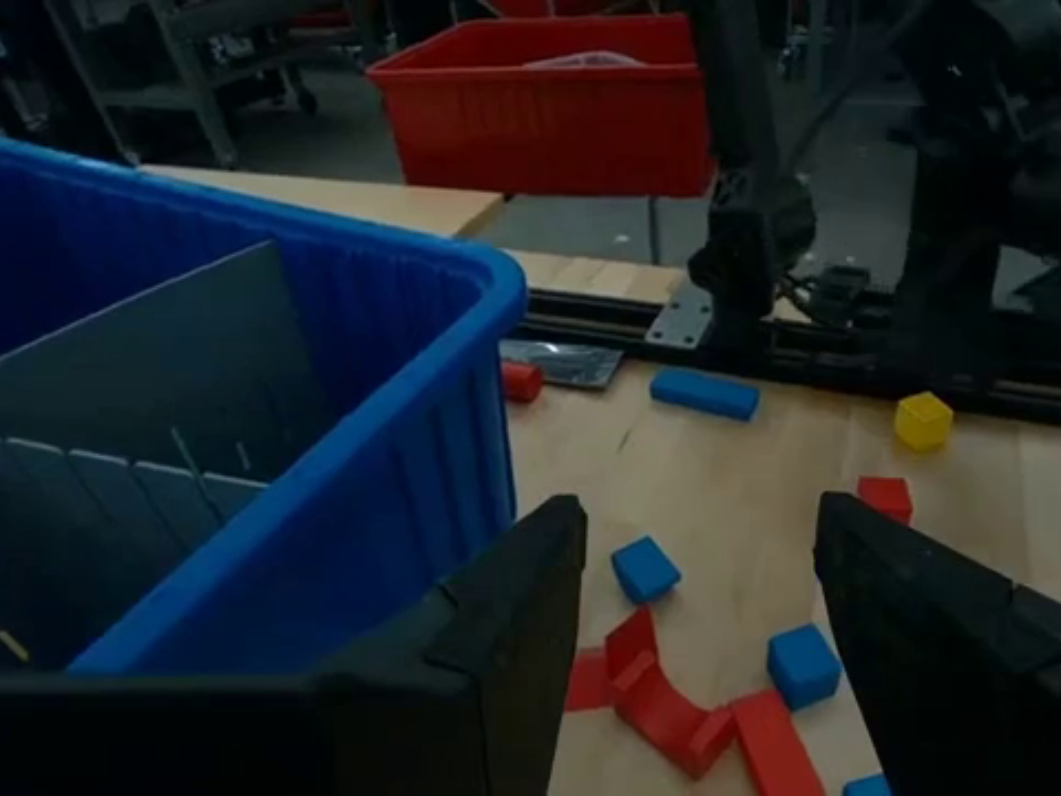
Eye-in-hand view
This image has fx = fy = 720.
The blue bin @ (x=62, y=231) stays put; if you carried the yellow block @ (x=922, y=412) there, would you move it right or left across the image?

left

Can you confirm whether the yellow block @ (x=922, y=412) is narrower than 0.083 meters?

yes

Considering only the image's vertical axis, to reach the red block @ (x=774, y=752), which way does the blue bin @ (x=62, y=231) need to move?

down

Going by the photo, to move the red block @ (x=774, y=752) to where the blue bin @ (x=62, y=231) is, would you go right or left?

left

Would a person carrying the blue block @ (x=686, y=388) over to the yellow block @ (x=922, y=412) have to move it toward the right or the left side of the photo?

right

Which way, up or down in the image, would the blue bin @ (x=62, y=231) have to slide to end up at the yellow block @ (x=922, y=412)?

down

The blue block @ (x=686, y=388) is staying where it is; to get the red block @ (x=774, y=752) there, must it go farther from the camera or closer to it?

farther

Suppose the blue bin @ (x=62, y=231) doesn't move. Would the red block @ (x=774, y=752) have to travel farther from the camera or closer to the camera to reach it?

farther

